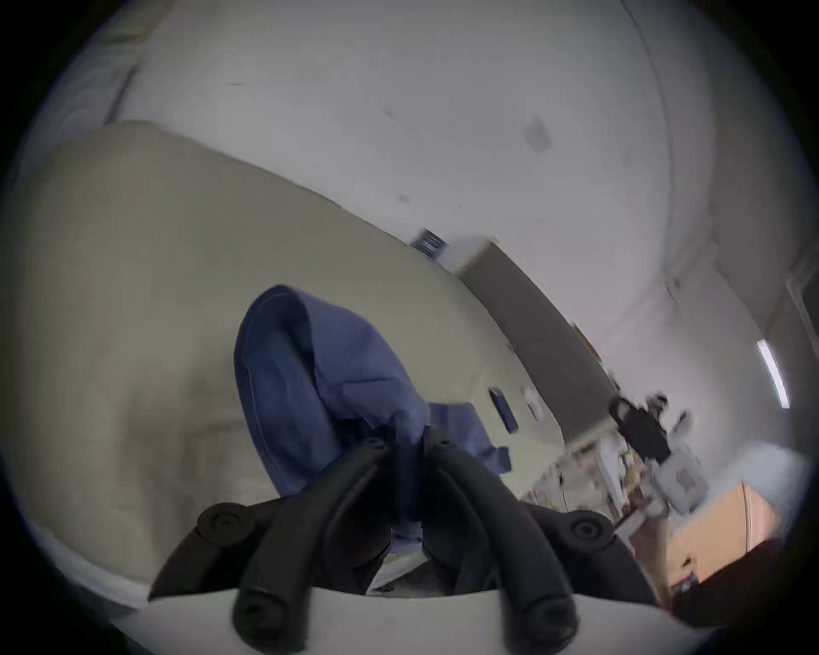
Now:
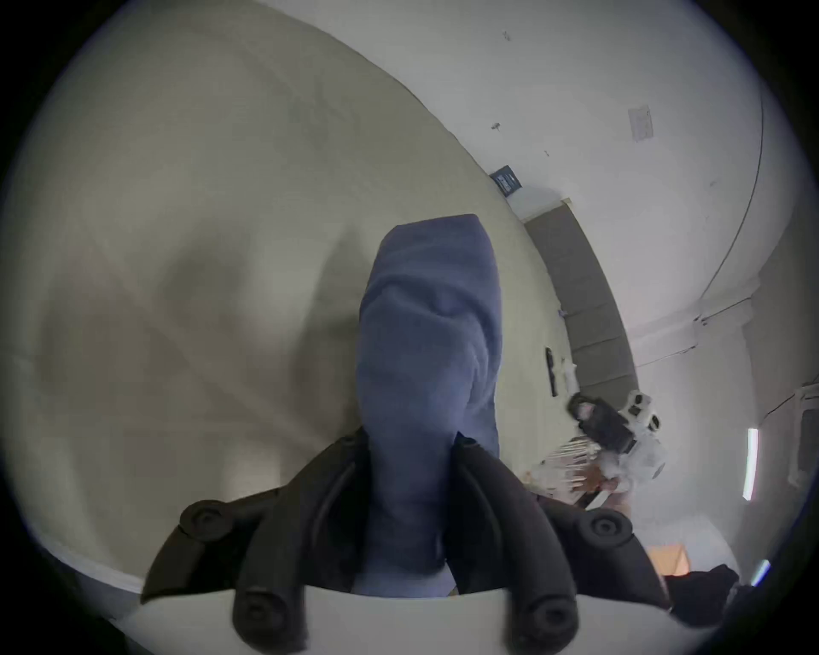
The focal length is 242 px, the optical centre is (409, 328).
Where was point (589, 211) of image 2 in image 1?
[519, 240]
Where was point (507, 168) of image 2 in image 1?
[425, 231]
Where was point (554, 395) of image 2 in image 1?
[511, 431]
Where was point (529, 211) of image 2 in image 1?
[460, 263]
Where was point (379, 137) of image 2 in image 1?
[261, 262]
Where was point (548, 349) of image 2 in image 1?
[493, 389]
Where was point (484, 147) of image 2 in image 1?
[400, 221]
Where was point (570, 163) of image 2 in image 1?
[482, 204]
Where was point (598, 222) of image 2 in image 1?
[531, 246]
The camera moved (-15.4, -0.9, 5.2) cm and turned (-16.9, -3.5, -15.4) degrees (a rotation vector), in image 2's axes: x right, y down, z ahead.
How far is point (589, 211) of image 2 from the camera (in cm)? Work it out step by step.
Match in image 1: (519, 240)
Lens distortion: too large to triangulate
Estimated depth ≈ 117.9 cm
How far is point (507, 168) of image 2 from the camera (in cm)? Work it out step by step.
Match in image 1: (425, 231)
Lens distortion: too large to triangulate
Estimated depth ≈ 98.9 cm
